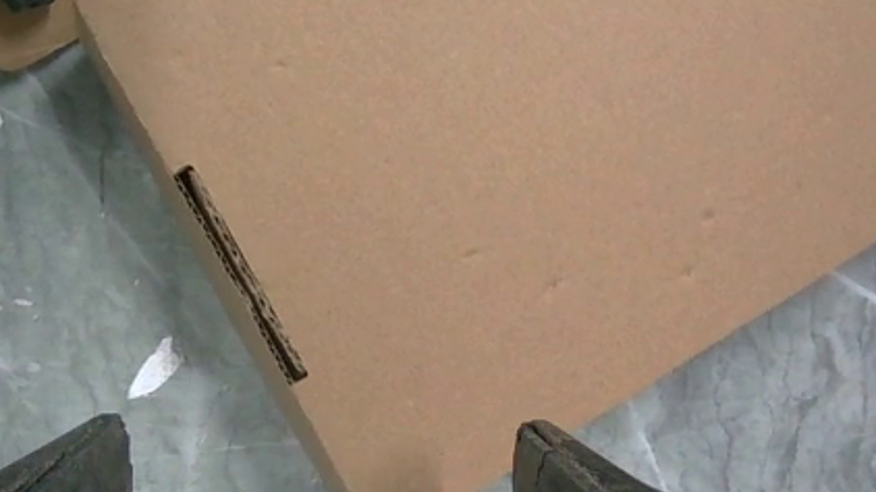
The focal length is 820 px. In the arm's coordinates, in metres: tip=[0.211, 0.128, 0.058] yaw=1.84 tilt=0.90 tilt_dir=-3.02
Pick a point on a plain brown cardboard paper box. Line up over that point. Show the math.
Plain brown cardboard paper box: pixel (524, 115)
Spot straight below the gripper: (319, 418)
Error right in the image ~ 0.044 m
Error up in the image ~ 0.065 m
Image right, in the arm's axes = (cos(yaw), sin(yaw)) = (cos(1.84), sin(1.84)) = (-0.266, 0.964)
Image up, in the arm's axes = (-sin(yaw), cos(yaw)) = (-0.964, -0.266)
Move = error right * image right + error up * image up = 0.044 * (-0.266, 0.964) + 0.065 * (-0.964, -0.266) = (-0.074, 0.025) m
Target = tip + move = (0.211, 0.128) + (-0.074, 0.025) = (0.137, 0.153) m
Length of the move = sqrt((-0.074)**2 + 0.025**2) = 0.078 m
Lined up before moving (within 0.02 m)? 0.078 >= 0.02, so no
